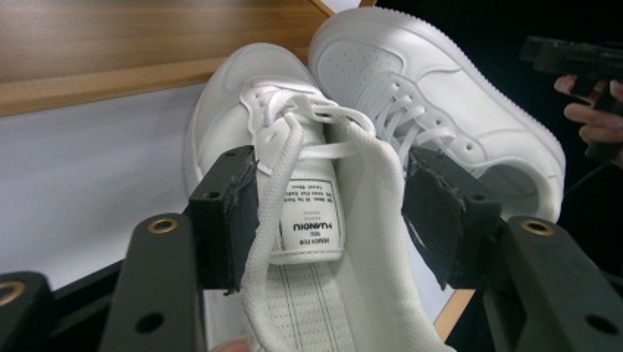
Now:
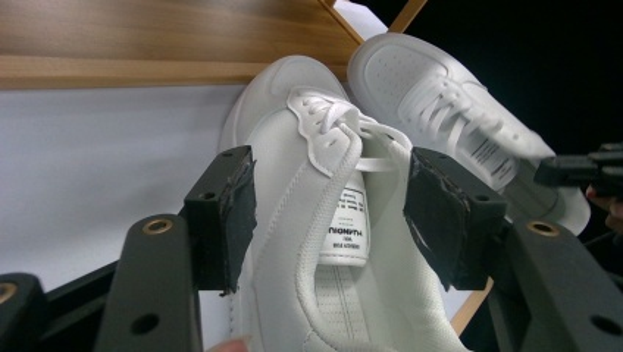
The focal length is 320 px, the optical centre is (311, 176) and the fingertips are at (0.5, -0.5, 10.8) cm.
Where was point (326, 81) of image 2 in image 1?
[288, 66]
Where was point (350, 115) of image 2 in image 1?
[300, 102]
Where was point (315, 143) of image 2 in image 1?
[258, 138]
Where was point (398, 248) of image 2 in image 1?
[370, 237]
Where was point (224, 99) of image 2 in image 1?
[187, 100]
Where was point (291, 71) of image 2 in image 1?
[248, 61]
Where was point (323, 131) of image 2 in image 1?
[267, 124]
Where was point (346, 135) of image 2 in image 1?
[288, 126]
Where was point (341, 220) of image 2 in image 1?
[307, 215]
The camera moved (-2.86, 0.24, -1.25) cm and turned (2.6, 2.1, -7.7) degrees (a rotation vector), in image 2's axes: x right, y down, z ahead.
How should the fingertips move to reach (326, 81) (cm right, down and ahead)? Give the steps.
Same point in image 1: (288, 66)
Lens distortion: small
Corrected for the turn = (288, 66) rotated by (-2.6, -2.1, 7.7) degrees = (290, 79)
Shift in x = 290 - 326 = -36 px
Pixels from centre = 290 - 311 = -21 px
Depth = (focal length * move right - pixels from centre * move ahead) / shift = (320 * (-2.86) - (-21) * (-1.25)) / (-36) = (-915.2 - 26.25) / (-36) = -941.45 / (-36) = 26.2 cm
Right of the camera = (x - centre x) * depth / focal length = (326 - 311) * 26.2 / 320 = 1.2 cm
Down from the camera = (y - centre y) * depth / focal length = (81 - 176) * 26.2 / 320 = -7.8 cm
Offset = (right, down, depth) - fingertips = (1.2, -7.8, 26.2) - (0.5, -0.5, 10.8) = (0.7, -7.3, 15.4) cm
Between the fingers? no
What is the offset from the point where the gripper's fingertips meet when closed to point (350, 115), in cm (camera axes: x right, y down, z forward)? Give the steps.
Same point in image 1: (300, 102)
Lens distortion: small
Corrected for the turn = (300, 102) rotated by (-2.6, -2.1, 7.7) degrees = (297, 115)
Shift in x = 297 - 350 = -53 px
Pixels from centre = 297 - 311 = -14 px
Depth = (focal length * move right - pixels from centre * move ahead) / shift = (320 * (-2.86) - (-14) * (-1.25)) / (-53) = (-915.2 - 17.5) / (-53) = -932.7 / (-53) = 17.6 cm
Right of the camera = (x - centre x) * depth / focal length = (350 - 311) * 17.6 / 320 = 2.1 cm
Down from the camera = (y - centre y) * depth / focal length = (115 - 176) * 17.6 / 320 = -3.4 cm
Offset = (right, down, depth) - fingertips = (2.1, -3.4, 17.6) - (0.5, -0.5, 10.8) = (1.6, -2.9, 6.8) cm
Between the fingers? no
